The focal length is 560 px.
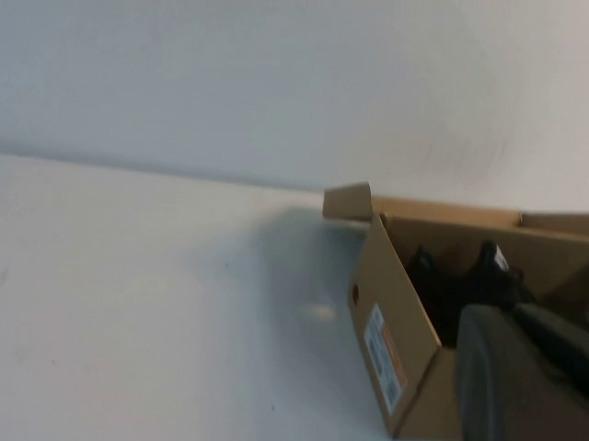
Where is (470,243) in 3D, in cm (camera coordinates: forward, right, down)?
(64.7, 20.7, 1.1)

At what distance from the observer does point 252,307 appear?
0.631m

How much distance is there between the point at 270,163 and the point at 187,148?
12.3 cm

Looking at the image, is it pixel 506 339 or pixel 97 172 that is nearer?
pixel 506 339

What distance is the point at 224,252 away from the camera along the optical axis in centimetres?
70.7

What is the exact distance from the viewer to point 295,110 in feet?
2.565

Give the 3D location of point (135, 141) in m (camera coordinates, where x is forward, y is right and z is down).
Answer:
(0.774, -0.214, -0.126)

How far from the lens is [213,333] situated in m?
0.582

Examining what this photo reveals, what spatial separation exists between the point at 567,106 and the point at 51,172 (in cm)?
74.5

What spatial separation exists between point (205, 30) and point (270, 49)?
0.083m

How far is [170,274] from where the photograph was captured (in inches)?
25.59

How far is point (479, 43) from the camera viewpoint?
0.747m

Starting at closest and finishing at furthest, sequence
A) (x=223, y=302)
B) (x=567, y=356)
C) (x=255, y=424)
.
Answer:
(x=567, y=356)
(x=255, y=424)
(x=223, y=302)

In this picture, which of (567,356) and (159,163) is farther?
(159,163)

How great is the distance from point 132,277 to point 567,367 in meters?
0.593

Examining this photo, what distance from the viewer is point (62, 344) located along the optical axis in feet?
1.752

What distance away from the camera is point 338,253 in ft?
2.493

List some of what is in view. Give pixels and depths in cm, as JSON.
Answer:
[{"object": "white label", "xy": [384, 353], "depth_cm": 53.1}]
